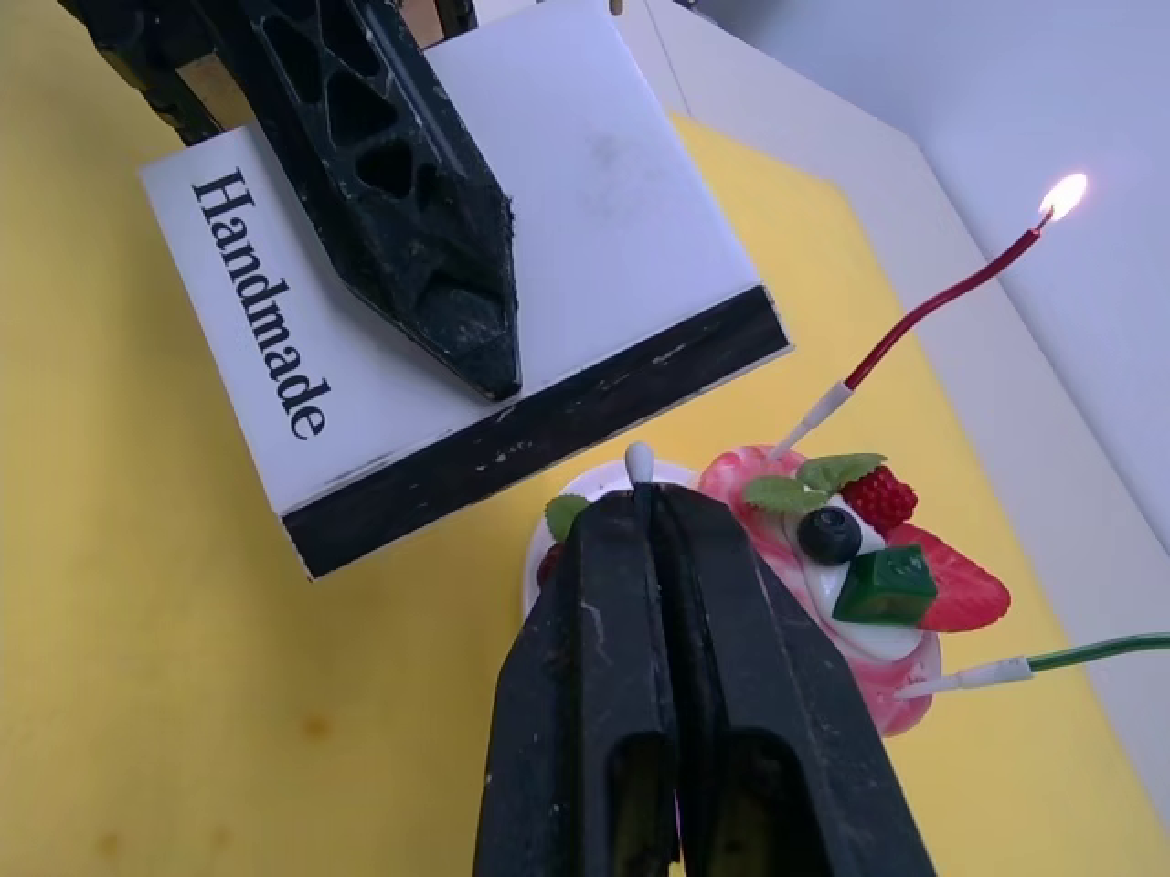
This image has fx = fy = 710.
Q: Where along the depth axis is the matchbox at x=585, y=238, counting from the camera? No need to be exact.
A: Somewhere near 11 centimetres.
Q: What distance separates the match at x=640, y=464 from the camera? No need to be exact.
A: Maybe 11 centimetres.
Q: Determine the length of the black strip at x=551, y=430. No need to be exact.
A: That's around 8 centimetres.
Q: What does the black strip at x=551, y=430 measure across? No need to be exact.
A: 1 centimetre wide.
